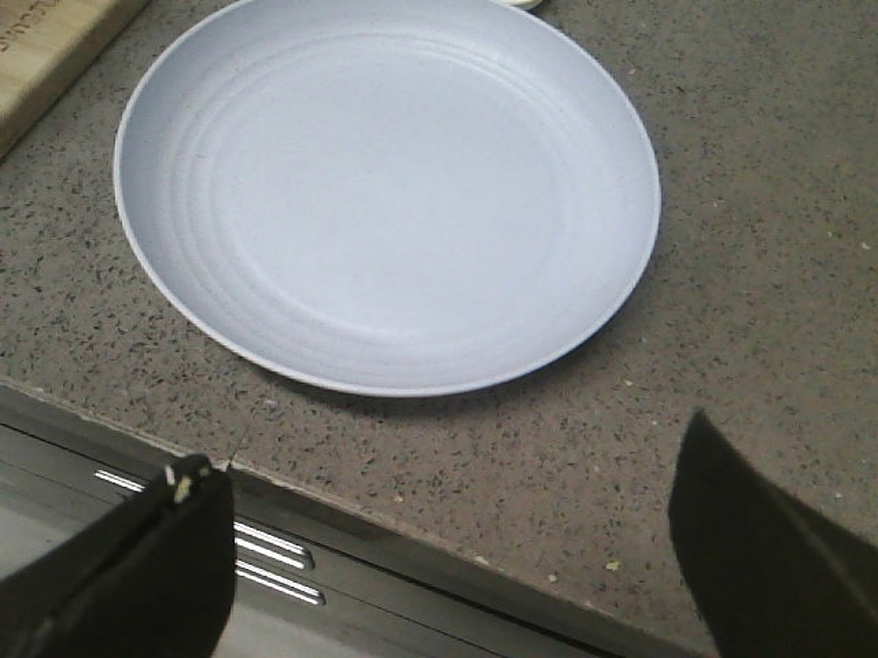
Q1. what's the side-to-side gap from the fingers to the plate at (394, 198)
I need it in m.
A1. 0.023 metres to the left.

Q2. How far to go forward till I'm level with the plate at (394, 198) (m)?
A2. 0.209 metres.

